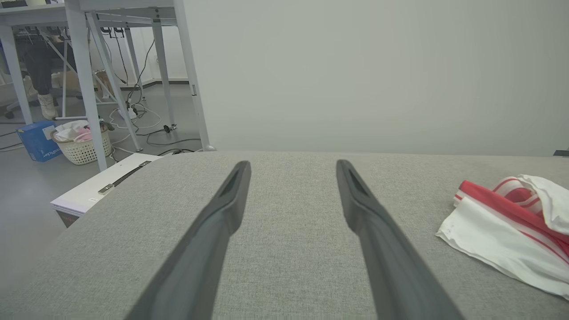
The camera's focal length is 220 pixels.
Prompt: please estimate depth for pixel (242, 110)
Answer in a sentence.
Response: Pixel (242, 110) sits about 26.7 inches away.

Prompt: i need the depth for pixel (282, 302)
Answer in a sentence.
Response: That's 7.9 inches.

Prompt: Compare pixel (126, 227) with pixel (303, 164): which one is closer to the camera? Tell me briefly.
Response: pixel (126, 227)

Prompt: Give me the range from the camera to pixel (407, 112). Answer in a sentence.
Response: Pixel (407, 112) sits about 24.3 inches away.

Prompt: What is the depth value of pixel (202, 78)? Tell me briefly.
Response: 25.4 inches from the camera.

